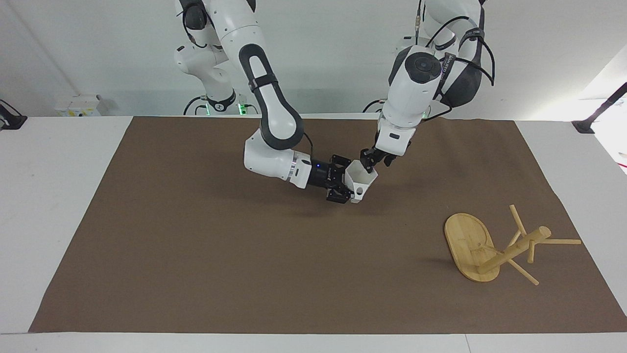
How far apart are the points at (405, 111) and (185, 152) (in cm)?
84.8
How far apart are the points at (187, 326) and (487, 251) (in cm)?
87.5
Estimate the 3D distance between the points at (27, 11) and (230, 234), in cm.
155.5
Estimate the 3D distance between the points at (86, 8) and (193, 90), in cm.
60.8
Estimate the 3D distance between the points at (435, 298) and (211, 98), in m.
1.10
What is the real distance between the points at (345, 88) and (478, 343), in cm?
150.9
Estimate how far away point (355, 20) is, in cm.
154.5
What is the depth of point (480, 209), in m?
1.01
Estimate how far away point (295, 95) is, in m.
1.93
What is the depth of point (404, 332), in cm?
78.5
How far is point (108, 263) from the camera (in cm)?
87.8
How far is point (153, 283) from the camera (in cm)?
84.8
